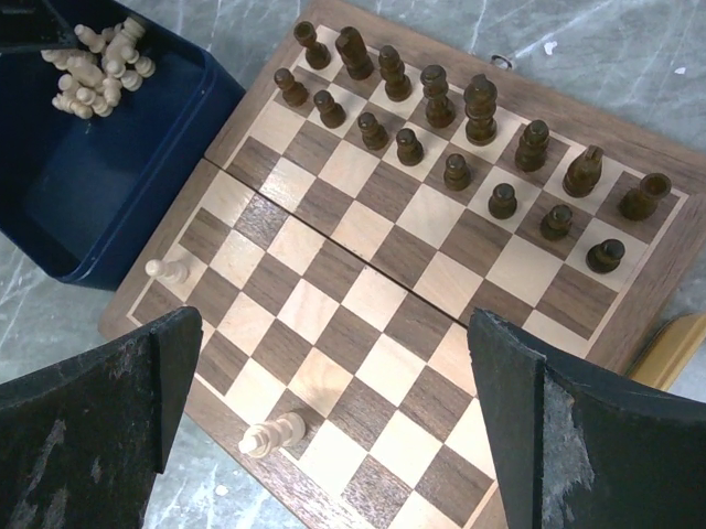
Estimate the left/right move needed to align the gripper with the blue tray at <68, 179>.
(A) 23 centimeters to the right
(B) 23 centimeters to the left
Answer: B
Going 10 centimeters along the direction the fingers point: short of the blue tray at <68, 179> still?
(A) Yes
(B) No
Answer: A
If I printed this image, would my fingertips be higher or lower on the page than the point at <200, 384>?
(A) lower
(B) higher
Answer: B
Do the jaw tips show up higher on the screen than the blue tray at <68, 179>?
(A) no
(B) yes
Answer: A
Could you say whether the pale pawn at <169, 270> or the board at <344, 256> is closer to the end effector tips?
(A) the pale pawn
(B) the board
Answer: B
